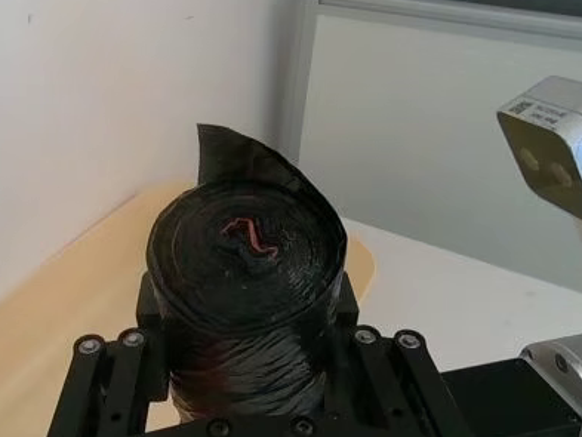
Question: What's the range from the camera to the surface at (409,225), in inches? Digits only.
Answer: 36.0

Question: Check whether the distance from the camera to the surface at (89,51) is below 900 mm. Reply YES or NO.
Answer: YES.

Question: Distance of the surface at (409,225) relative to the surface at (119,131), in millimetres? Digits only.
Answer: 519

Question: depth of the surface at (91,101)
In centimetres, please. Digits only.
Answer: 48.1

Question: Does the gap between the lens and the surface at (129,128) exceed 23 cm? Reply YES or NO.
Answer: YES.

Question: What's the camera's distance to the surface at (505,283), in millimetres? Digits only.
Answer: 709

